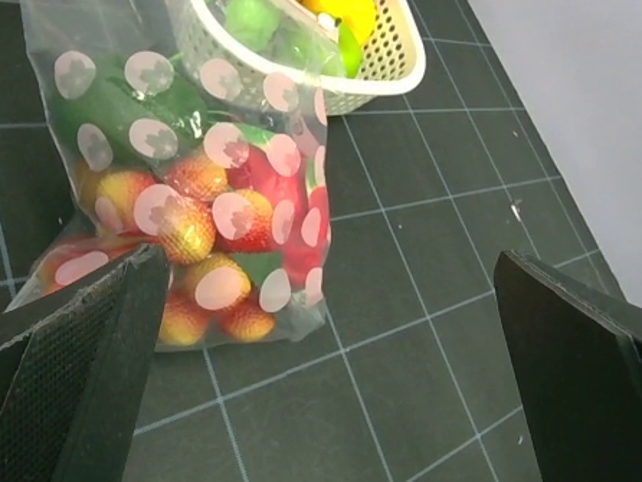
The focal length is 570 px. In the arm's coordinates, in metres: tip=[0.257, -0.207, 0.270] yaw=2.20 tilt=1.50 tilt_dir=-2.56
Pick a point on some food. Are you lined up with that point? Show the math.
Food: at (344, 0)
Where the gripper would land, going straight down: (95, 438)
Error right in the image ≈ 0.117 m
Error up in the image ≈ 0.390 m
Image right, in the arm's axes = (cos(yaw), sin(yaw)) = (cos(2.20), sin(2.20)) = (-0.589, 0.808)
Image up, in the arm's axes = (-sin(yaw), cos(yaw)) = (-0.808, -0.589)
Move = error right × image right + error up × image up = 0.117 × (-0.589, 0.808) + 0.390 × (-0.808, -0.589) = (-0.384, -0.135) m
Goal = tip + move = (0.257, -0.207) + (-0.384, -0.135) = (-0.127, -0.342) m
Length of the move = √((-0.384)² + (-0.135)²) = 0.407 m
Lined up (within 0.02 m)? 0.407 ≥ 0.02, so no
